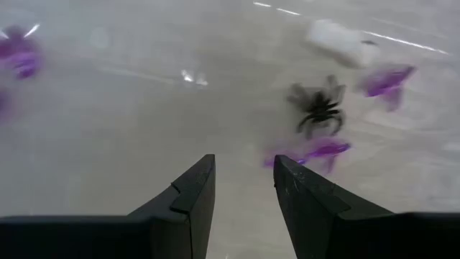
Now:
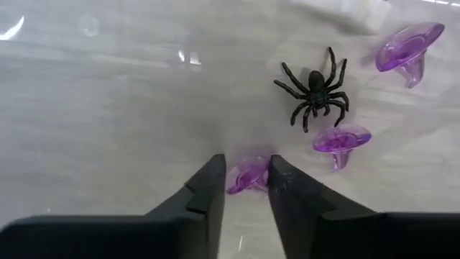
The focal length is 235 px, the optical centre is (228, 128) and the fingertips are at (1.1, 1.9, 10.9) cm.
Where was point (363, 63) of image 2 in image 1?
[355, 89]
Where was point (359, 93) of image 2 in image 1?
[349, 112]
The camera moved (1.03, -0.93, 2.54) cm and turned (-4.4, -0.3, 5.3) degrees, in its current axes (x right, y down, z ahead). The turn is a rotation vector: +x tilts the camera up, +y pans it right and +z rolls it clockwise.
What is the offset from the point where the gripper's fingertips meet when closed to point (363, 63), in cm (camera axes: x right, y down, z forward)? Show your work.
Same point in image 1: (355, 89)
Lens distortion: small
Corrected for the turn = (355, 89) rotated by (4.4, 0.3, -5.3) degrees = (354, 58)
Shift in x = 354 - 363 = -9 px, too small to triangulate
Estimated depth ~ 9.1 cm
Right of the camera = (x - centre x) * depth / focal length = (363 - 228) * 9.1 / 235 = 5.2 cm
Down from the camera = (y - centre y) * depth / focal length = (63 - 128) * 9.1 / 235 = -2.5 cm
Offset = (right, down, depth) - fingertips = (5.2, -2.5, 9.1) - (1.1, 1.9, 10.9) = (4.1, -4.4, -1.8) cm
Between the fingers? no
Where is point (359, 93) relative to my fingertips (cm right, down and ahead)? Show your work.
Same point in image 1: (349, 112)
Lens distortion: small
Corrected for the turn = (349, 112) rotated by (4.4, 0.3, -5.3) degrees = (349, 82)
Shift in y = 82 - 93 = -11 px
Pixels from centre = 82 - 128 = -46 px
Depth = (focal length * move down - pixels from centre * move ahead) / shift = (235 * (-0.93) - (-46) * 2.54) / (-11) = (-218.55 - (-116.84)) / (-11) = -101.71 / (-11) = 9.2 cm
Right of the camera = (x - centre x) * depth / focal length = (359 - 228) * 9.2 / 235 = 5.1 cm
Down from the camera = (y - centre y) * depth / focal length = (93 - 128) * 9.2 / 235 = -1.4 cm
Offset = (right, down, depth) - fingertips = (5.1, -1.4, 9.2) - (1.1, 1.9, 10.9) = (4.0, -3.3, -1.7) cm
Between the fingers? no
